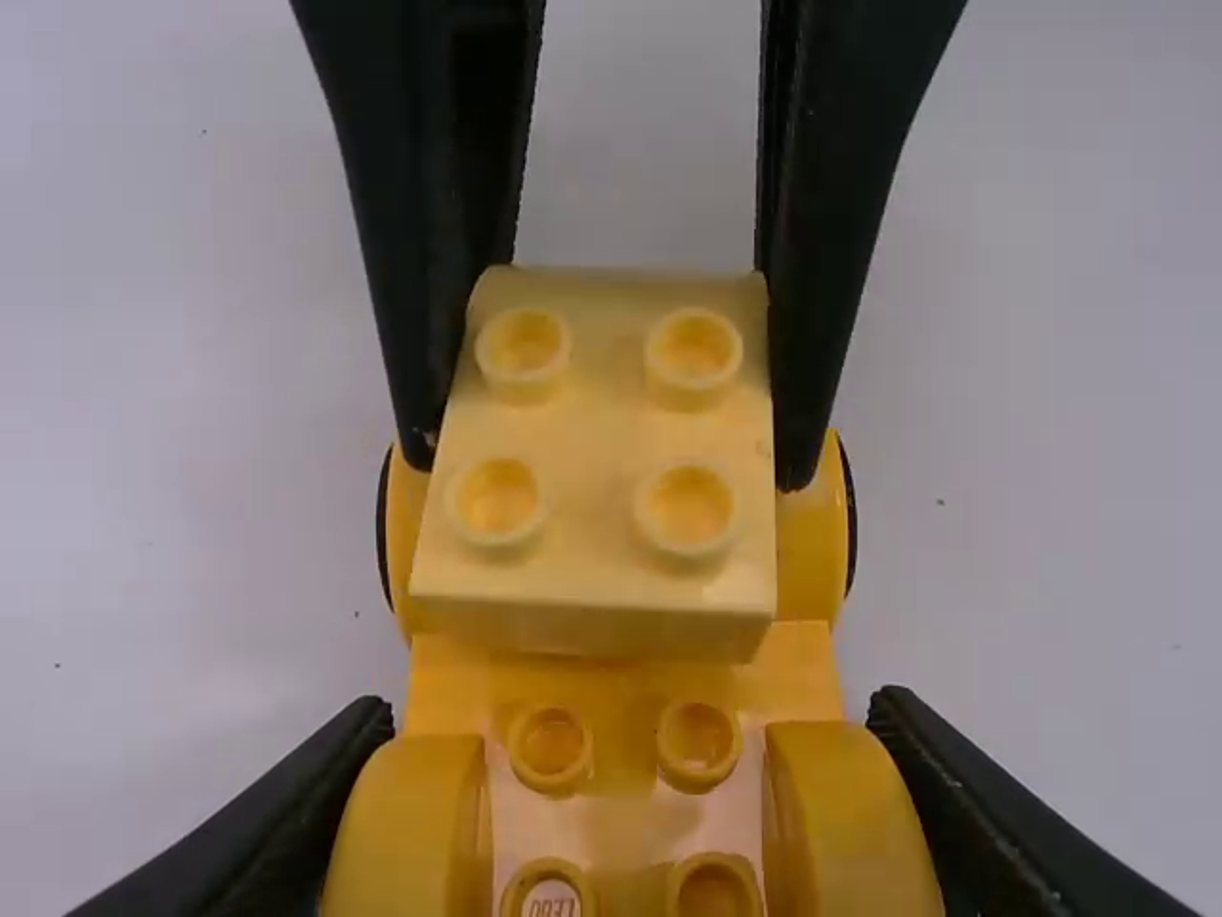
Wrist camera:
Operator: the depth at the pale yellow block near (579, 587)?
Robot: Roughly 6.8 cm
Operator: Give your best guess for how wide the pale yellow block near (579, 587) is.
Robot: Roughly 3.3 cm
